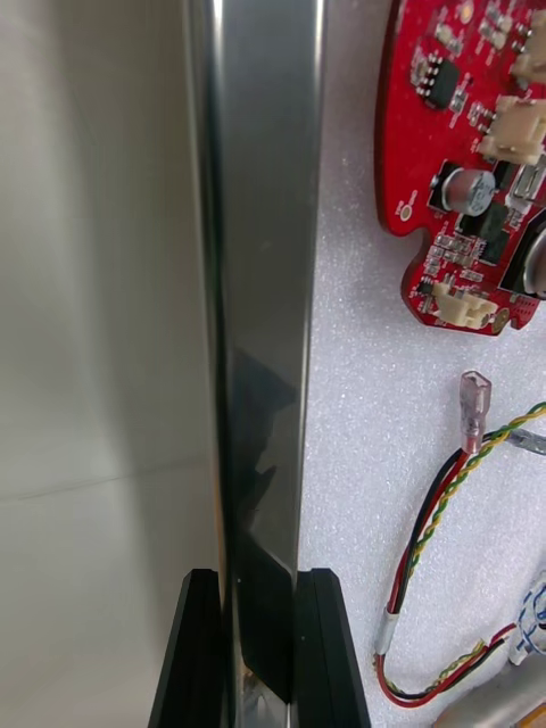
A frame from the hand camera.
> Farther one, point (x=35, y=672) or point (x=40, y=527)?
point (x=35, y=672)
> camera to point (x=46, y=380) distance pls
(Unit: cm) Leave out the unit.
9.4
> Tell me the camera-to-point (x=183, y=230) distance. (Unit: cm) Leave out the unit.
9.0
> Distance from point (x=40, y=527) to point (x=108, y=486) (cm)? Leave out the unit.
1.9
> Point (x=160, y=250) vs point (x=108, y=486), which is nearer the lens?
point (x=160, y=250)
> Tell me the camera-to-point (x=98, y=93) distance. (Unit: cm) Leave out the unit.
7.5
